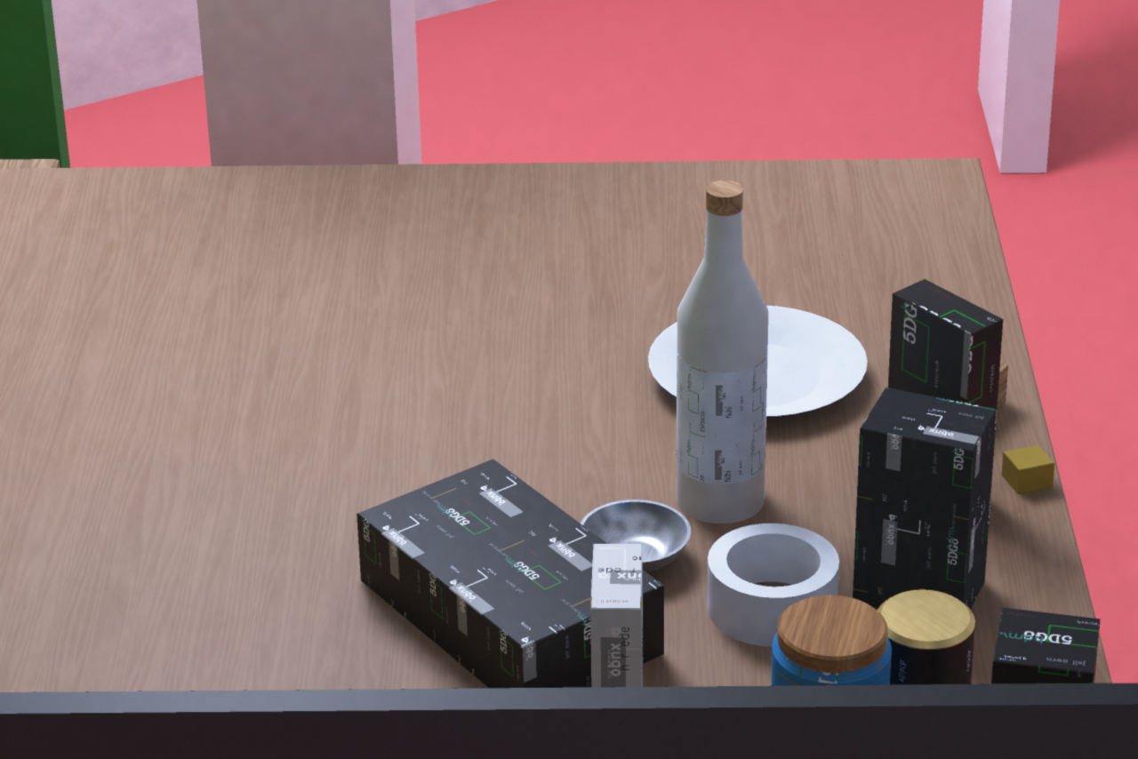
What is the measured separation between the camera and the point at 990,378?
2456 millimetres

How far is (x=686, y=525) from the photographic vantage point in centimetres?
245.0

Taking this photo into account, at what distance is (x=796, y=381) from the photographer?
2693 mm

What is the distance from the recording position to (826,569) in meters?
2.357

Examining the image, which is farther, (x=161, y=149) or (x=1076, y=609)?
(x=161, y=149)

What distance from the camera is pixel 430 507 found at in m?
2.407

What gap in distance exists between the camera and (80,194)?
3045mm

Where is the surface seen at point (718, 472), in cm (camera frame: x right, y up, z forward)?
(12.6, -7.8, 247.5)

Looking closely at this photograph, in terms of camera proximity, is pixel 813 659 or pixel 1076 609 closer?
pixel 813 659

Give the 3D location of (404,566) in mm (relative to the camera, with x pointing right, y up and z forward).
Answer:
(-133, -151, 2361)

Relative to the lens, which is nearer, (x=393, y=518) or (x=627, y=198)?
(x=393, y=518)

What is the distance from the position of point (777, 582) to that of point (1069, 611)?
239 mm

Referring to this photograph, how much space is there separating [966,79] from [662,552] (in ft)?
8.427

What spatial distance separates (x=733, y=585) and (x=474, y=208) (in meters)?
0.781

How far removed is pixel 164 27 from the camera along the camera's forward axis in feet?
15.939

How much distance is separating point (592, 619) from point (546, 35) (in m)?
3.040

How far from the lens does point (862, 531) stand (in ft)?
7.744
